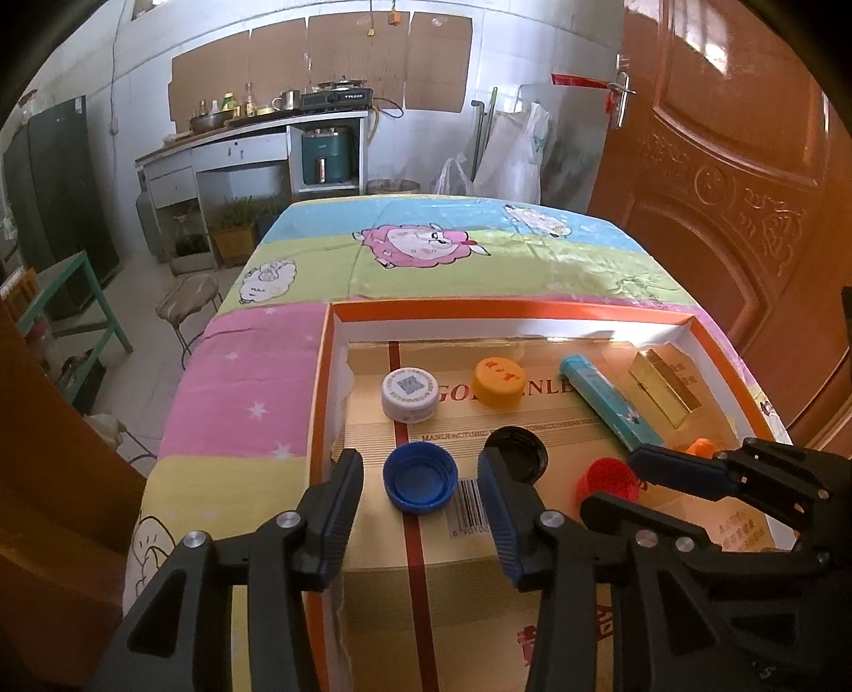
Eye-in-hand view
Does the width of the white cap at pixel (410, 394) exceed 50 mm? (yes/no) Answer: No.
Can I get the width of the upturned blue cap at pixel (421, 483)? Use millimetres. Reply in plain English. Answer: Close to 31 mm.
distance from camera to the white cap at pixel (410, 394)? Use millimetres. Reply in plain English. Answer: 161 mm.
Please identify which of the yellow-orange cap at pixel (499, 382) and the upturned blue cap at pixel (421, 483) is nearest the camera. Reply in plain English. Answer: Going with the upturned blue cap.
Using depth, how far is the white cap at pixel (410, 394) from the cartoon-sheep cloth at pixel (426, 250)? Use millimetres. Reply in plain English. Answer: Somewhere around 191 mm.
